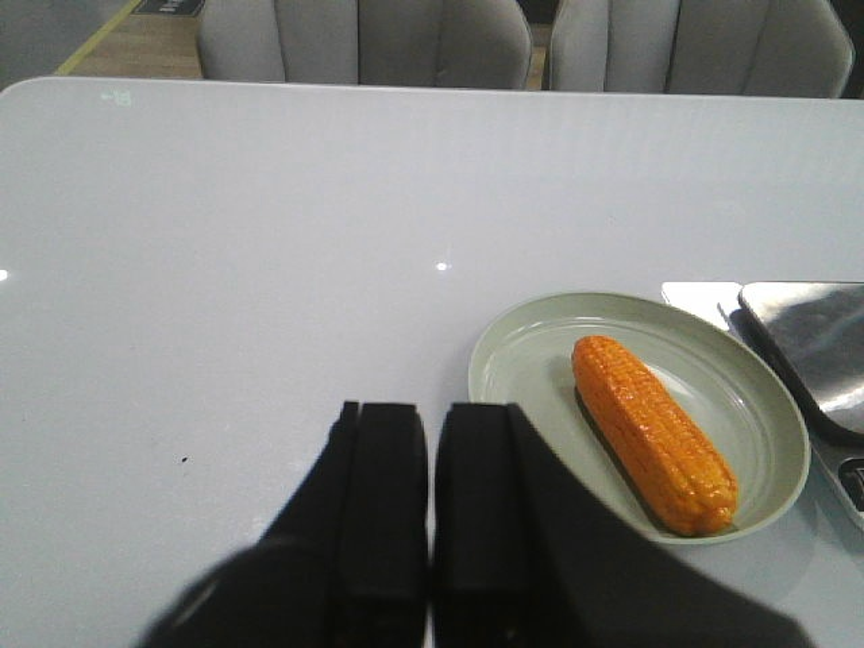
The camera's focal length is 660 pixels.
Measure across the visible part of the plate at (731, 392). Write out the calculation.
Physical size ≈ 19.3 cm
Opposite edges: (521, 304), (783, 511)
Apparent size = √((783 - 521)² + (511 - 304)²) = 334 px
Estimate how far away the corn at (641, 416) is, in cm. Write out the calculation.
Physical size ≈ 12.8 cm
Opposite edges: (588, 336), (717, 529)
Apparent size = √((717 - 588)² + (529 - 336)²) = 232 px
Depth = focal length · physical size / apparent size = 660 · 12.8 / 232 = 36.4 cm
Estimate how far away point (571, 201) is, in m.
0.636
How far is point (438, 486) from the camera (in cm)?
9.6
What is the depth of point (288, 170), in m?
0.648
